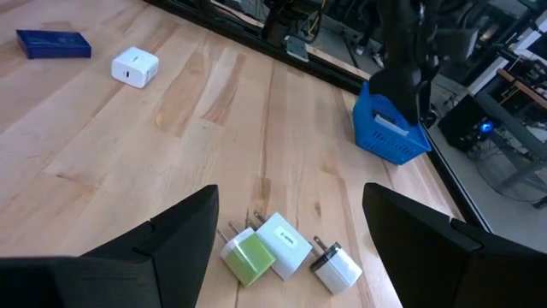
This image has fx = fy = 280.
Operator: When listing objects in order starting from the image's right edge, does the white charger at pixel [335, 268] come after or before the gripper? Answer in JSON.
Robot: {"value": "before"}
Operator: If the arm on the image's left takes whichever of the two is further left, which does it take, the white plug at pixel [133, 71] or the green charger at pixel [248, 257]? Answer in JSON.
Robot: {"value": "the white plug"}
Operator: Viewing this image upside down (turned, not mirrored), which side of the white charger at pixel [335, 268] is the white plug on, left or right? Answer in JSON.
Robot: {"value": "right"}
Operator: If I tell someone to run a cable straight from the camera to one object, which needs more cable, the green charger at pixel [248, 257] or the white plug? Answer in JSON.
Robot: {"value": "the white plug"}
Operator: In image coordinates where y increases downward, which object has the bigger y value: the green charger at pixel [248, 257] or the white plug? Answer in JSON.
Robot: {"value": "the green charger"}
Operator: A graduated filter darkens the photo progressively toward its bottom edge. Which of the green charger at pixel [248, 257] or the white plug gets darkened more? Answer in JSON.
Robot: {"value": "the green charger"}
